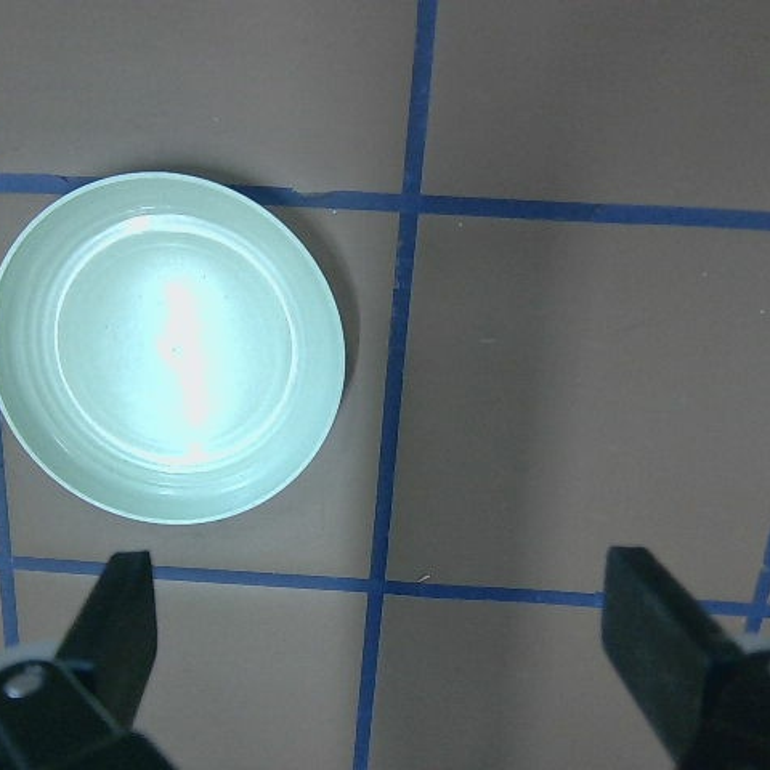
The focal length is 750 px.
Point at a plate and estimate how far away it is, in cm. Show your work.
Position in the image: (167, 332)
Opposite edges: (165, 174), (165, 522)
Size in pixels = 522 - 174 = 348 px
Real size: about 19.5 cm
Distance from the camera = focal length * real size / size in pixels = 750 * 19.5 / 348 = 42.0 cm
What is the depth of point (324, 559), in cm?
46.9
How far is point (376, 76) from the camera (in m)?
0.384
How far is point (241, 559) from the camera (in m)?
0.472
